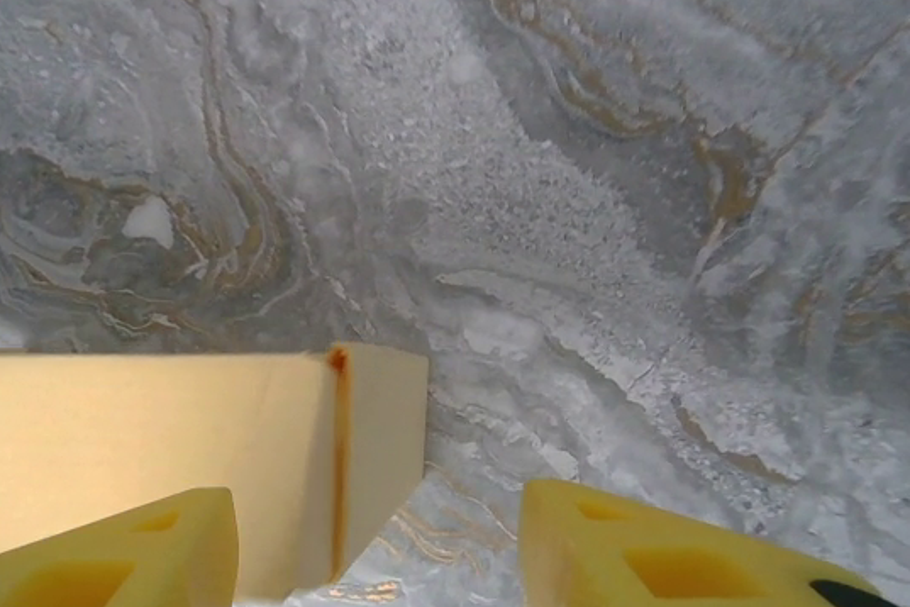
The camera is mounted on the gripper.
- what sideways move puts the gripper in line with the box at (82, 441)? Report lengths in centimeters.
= 5.5 to the left
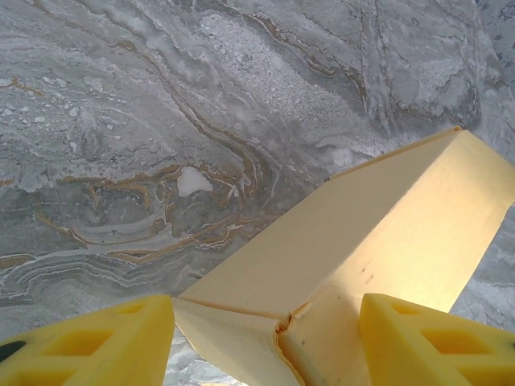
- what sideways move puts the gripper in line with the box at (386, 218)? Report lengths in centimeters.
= 4.4 to the right
